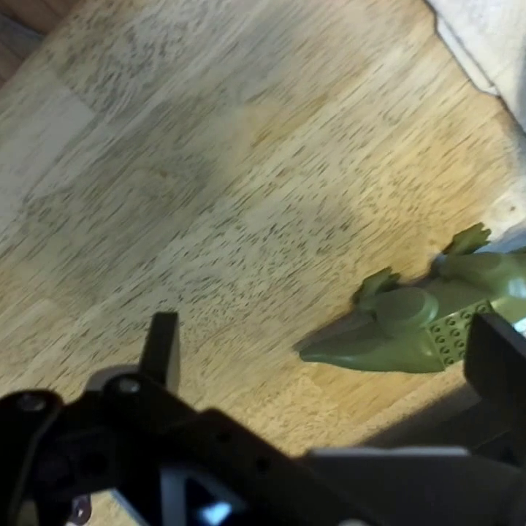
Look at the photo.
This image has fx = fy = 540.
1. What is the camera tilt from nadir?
29°.
